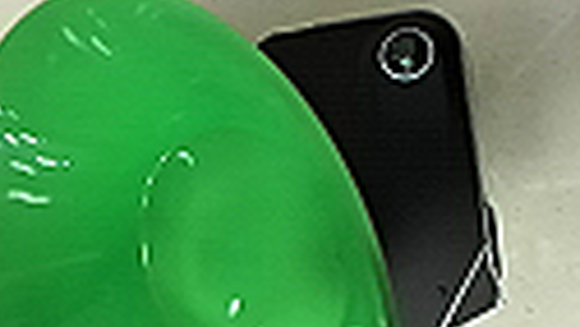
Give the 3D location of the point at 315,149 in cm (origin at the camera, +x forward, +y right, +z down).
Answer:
(12.1, 0.7, -0.4)

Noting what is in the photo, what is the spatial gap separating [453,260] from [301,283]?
0.877 feet

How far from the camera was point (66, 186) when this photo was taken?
183 mm

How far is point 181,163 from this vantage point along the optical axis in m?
0.187

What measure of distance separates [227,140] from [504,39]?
62.9 cm

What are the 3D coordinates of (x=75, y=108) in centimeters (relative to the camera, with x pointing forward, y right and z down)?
(17.6, -8.9, -2.3)

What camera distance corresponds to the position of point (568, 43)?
0.625m

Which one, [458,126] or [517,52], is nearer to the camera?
[458,126]

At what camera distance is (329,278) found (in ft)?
0.503

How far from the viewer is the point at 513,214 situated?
0.638 m

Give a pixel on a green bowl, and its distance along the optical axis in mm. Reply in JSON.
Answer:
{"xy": [158, 195], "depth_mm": 190}

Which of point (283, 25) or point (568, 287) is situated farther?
point (283, 25)

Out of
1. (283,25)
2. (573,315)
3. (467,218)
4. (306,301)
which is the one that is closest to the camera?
(306,301)

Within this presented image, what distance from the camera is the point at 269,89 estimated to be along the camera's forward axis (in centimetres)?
12.7

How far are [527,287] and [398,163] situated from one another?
0.390 m

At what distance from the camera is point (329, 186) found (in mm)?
123

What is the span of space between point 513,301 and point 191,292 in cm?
61.9

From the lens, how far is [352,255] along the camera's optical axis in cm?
13.1
